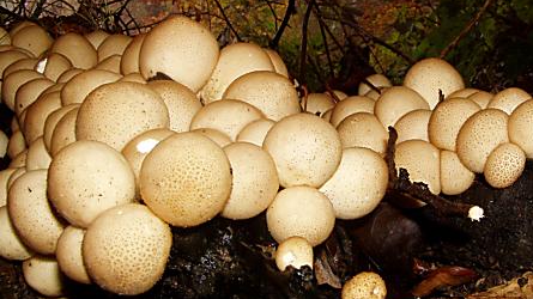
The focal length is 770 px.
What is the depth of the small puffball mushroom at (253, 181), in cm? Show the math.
Opposite edges: (247, 142), (247, 219)
Actual size ≈ 2.9 cm
Size in the image = 219 - 142 = 77 px
Distance = focal length * actual size / size in the image = 770 * 2.9 / 77 = 29.0 cm
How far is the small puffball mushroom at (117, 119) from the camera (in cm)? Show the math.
Opposite edges: (76, 118), (169, 118)
Actual size ≈ 3.5 cm
Size in the image = 169 - 76 = 93 px
Distance = focal length * actual size / size in the image = 770 * 3.5 / 93 = 29.0 cm
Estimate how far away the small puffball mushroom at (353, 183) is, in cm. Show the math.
Opposite edges: (352, 147), (352, 219)
Actual size ≈ 3.0 cm
Size in the image = 219 - 147 = 72 px
Distance = focal length * actual size / size in the image = 770 * 3.0 / 72 = 32.1 cm
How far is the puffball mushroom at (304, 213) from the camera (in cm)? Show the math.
Opposite edges: (265, 216), (335, 216)
Actual size ≈ 2.7 cm
Size in the image = 335 - 265 = 70 px
Distance = focal length * actual size / size in the image = 770 * 2.7 / 70 = 29.7 cm
